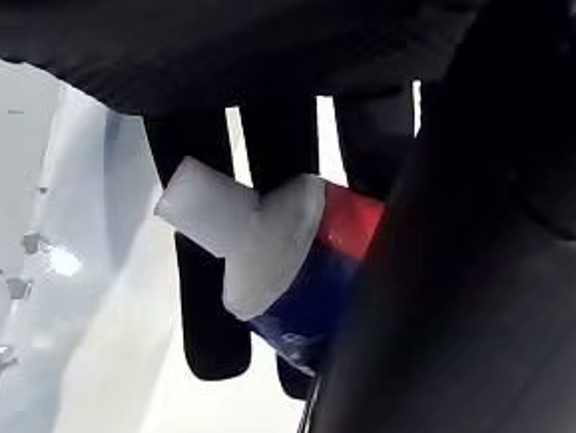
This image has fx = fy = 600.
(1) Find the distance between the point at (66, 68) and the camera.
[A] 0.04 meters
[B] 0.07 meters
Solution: B
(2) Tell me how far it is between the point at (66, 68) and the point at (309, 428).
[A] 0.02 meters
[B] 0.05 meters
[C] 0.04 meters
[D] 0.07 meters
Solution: B
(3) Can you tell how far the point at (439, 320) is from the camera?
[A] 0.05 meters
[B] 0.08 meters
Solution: A
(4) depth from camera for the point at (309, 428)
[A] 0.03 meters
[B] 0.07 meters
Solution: B
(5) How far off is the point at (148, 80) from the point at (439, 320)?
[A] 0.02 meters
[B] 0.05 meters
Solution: B
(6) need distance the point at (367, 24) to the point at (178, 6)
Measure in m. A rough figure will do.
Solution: 0.02 meters
